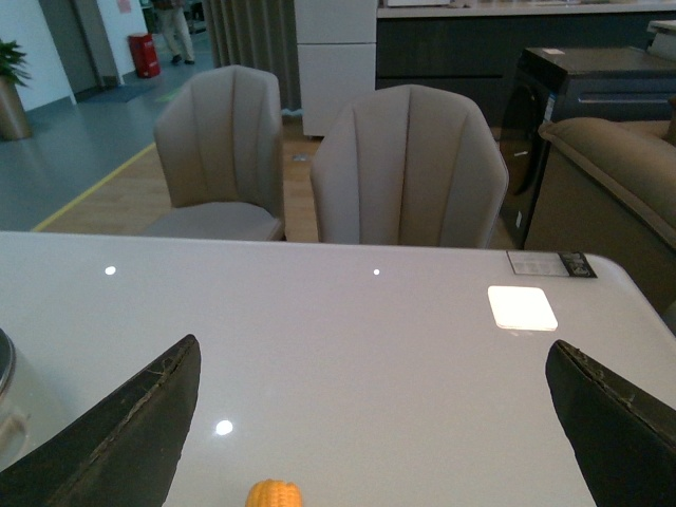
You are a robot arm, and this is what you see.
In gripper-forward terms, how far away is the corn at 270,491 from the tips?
About 0.136m

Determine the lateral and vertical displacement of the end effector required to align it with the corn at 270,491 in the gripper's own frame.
0.067m to the left, 0.285m down

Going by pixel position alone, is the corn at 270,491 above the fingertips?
No

